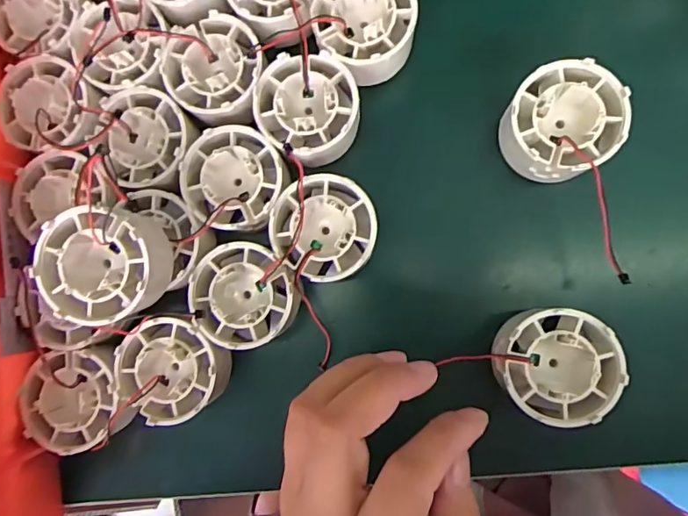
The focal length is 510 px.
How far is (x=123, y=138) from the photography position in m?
0.270

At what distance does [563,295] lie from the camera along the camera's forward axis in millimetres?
299

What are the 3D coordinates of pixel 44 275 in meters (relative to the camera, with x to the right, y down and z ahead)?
(-0.136, 0.008, 0.225)

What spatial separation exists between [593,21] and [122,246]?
0.917 ft

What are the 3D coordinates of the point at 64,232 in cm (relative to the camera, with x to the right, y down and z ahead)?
(-12.6, -1.2, 22.4)

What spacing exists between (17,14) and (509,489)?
0.477m

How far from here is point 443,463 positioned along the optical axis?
0.175 metres

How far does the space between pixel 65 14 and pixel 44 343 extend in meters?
0.177

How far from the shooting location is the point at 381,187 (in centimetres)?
30.3

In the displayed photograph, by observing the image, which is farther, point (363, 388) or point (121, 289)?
point (121, 289)

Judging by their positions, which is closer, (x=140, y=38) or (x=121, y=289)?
(x=121, y=289)

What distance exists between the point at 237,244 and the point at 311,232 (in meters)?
0.038

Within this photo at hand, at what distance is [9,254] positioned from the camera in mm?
261

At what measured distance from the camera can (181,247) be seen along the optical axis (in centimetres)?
25.9

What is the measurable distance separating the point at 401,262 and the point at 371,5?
0.460ft

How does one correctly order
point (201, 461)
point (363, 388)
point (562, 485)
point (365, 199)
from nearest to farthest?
point (363, 388), point (365, 199), point (201, 461), point (562, 485)

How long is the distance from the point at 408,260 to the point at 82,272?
6.91 inches

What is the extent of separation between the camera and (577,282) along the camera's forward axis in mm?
297

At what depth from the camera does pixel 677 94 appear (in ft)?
0.968

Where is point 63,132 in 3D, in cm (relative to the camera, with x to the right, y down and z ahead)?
(-15.1, -6.7, 26.8)

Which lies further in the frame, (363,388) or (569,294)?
(569,294)

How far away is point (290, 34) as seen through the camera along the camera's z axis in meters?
0.254

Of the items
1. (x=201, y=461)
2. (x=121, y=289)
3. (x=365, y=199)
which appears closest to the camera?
(x=121, y=289)
